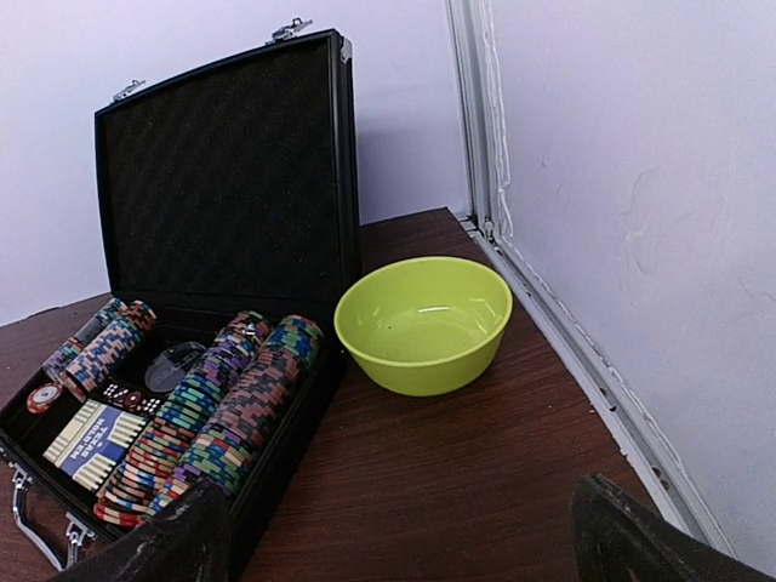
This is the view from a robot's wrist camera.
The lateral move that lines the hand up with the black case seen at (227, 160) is 5.3 in to the left.
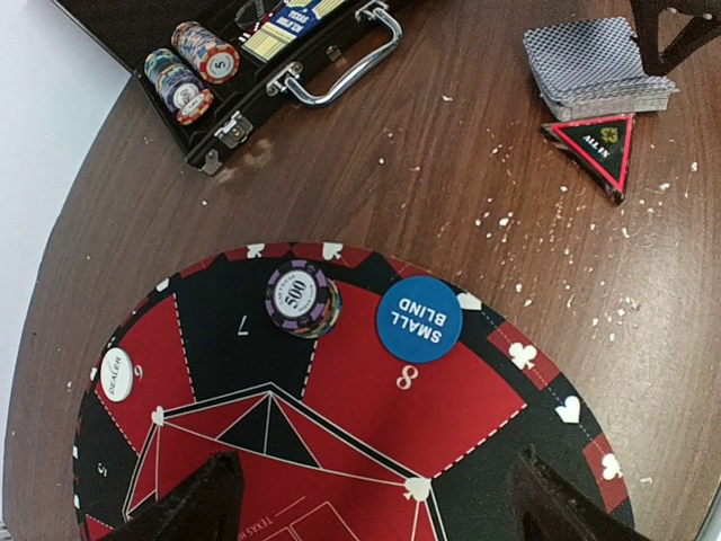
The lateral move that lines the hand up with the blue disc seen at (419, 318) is 0.9 in to the right.
